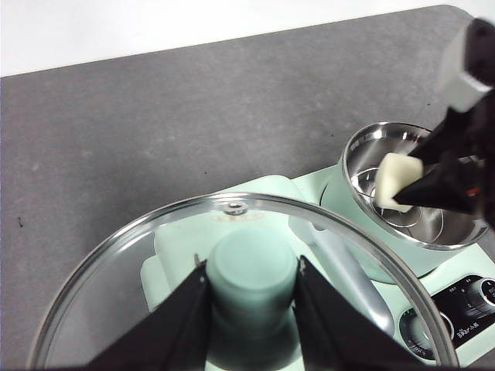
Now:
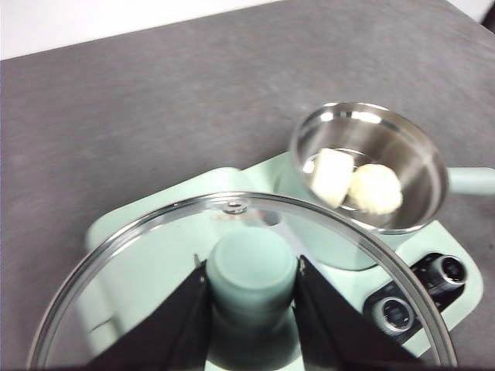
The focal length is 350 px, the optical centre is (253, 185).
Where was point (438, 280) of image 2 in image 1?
[478, 301]
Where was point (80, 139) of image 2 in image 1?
[140, 141]
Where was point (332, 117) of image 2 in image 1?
[382, 135]
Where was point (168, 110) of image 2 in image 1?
[220, 120]
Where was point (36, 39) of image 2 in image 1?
[104, 48]
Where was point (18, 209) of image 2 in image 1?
[83, 200]
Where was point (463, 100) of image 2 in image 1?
out of view
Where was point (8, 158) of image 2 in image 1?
[76, 154]
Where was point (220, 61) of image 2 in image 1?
[269, 77]
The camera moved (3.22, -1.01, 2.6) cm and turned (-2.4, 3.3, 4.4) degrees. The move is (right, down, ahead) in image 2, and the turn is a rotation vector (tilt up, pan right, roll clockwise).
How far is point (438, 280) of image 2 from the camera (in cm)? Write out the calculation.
In image 1: (478, 301)
Lens distortion: small
Corrected for the turn = (478, 301) rotated by (2.4, -3.3, -4.4) degrees = (455, 265)
Disparity in x = 455 - 438 = 17 px
Pixels from centre = 455 - 253 = 202 px
Depth = (focal length * move right - pixels from centre * move ahead) / disparity = (350 * 3.22 - 202 * 2.6) / 17 = (1127 - 525.2) / 17 = 601.8 / 17 = 35.4 cm
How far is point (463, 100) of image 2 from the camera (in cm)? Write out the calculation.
In image 1: out of view, so can't triangulate
Depth ~ 64.0 cm
